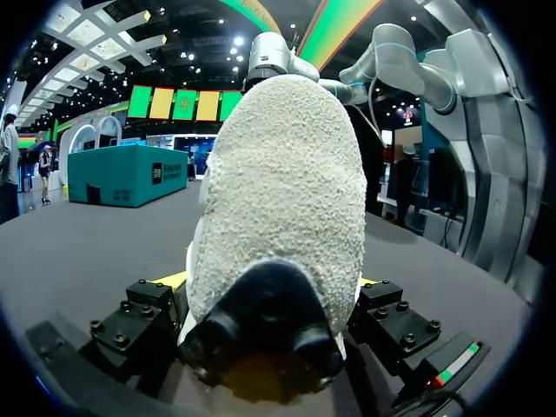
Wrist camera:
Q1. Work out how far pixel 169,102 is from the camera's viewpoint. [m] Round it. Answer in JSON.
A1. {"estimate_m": 4.40}

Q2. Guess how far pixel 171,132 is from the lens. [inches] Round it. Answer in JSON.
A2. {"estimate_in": 189}

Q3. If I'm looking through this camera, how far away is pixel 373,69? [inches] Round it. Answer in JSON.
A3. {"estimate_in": 16}

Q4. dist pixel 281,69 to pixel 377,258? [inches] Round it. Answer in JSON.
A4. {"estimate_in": 16}

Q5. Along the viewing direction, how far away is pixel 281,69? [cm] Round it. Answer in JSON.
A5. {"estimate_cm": 32}

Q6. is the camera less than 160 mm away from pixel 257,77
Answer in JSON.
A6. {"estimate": false}

